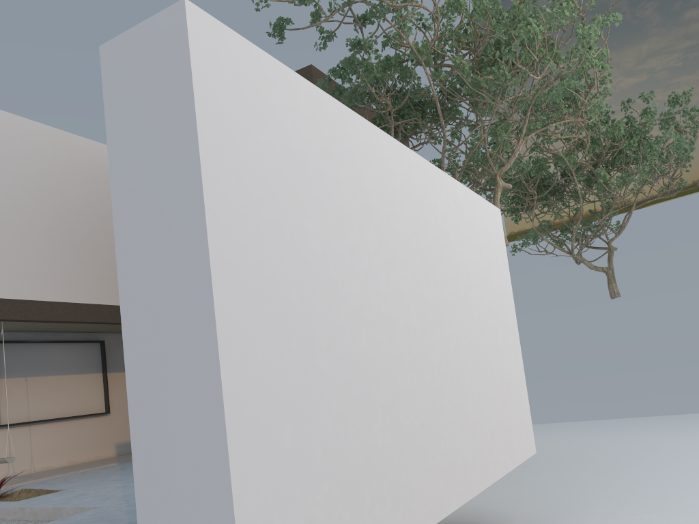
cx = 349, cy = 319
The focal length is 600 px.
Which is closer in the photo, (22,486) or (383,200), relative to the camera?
(383,200)

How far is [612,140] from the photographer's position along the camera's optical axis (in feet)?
41.9

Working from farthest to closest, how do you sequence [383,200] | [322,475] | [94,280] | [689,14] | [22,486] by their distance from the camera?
[689,14] → [94,280] → [22,486] → [383,200] → [322,475]

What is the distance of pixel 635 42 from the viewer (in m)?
17.6

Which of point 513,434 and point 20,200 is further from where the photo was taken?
point 20,200

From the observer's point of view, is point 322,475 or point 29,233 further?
point 29,233

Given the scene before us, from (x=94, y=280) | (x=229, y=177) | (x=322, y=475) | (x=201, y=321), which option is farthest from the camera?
(x=94, y=280)

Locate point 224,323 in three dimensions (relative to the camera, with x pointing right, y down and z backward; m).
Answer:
(-0.45, 0.01, -2.17)

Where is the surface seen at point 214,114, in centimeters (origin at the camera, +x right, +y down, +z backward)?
(-51, -78, -230)

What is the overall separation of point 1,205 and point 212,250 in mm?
8976

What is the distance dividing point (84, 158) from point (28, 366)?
3.98 meters

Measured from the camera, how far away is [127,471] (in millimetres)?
7296

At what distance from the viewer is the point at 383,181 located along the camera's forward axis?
140 inches

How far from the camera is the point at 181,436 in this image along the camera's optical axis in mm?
2189

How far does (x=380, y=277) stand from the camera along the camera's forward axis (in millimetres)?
3336

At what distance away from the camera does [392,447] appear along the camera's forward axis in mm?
3148

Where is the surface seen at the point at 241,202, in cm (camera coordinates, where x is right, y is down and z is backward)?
(-42, -46, -236)

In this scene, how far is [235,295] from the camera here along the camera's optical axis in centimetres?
224

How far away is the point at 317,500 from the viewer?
249cm

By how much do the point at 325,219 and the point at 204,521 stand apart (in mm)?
1485

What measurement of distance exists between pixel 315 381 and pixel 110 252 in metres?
9.65

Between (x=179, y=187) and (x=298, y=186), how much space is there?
655mm

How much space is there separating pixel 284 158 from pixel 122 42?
0.78 m
